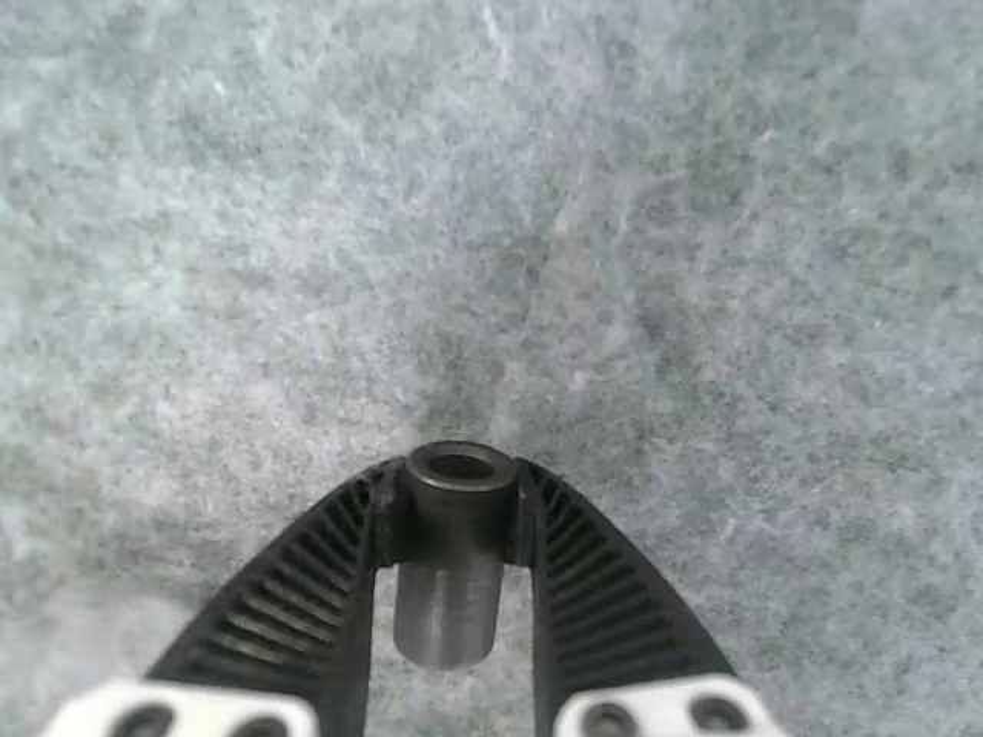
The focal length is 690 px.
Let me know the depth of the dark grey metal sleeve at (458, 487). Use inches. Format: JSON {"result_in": 4.3}
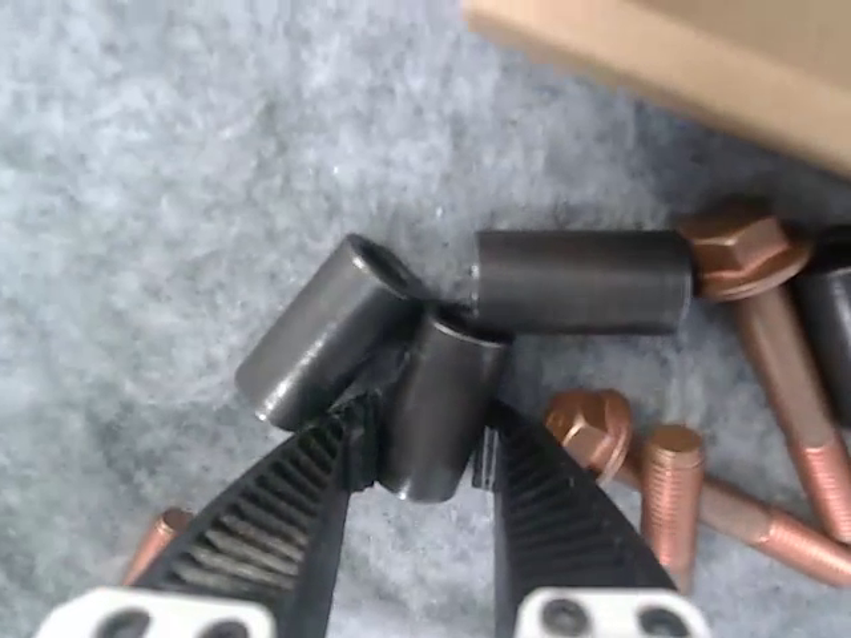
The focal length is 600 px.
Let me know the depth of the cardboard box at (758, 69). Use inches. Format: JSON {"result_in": 2.4}
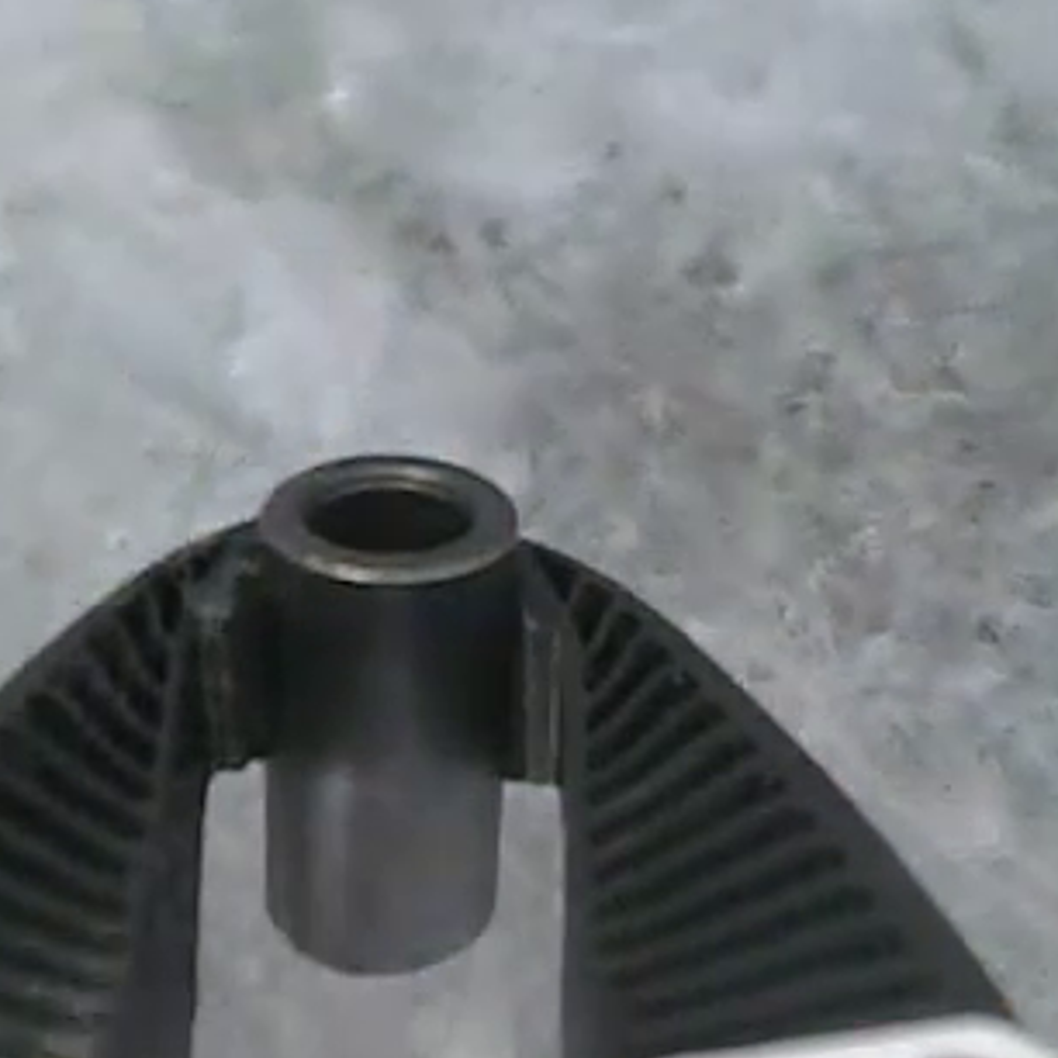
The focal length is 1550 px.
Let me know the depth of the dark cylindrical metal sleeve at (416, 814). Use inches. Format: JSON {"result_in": 4.6}
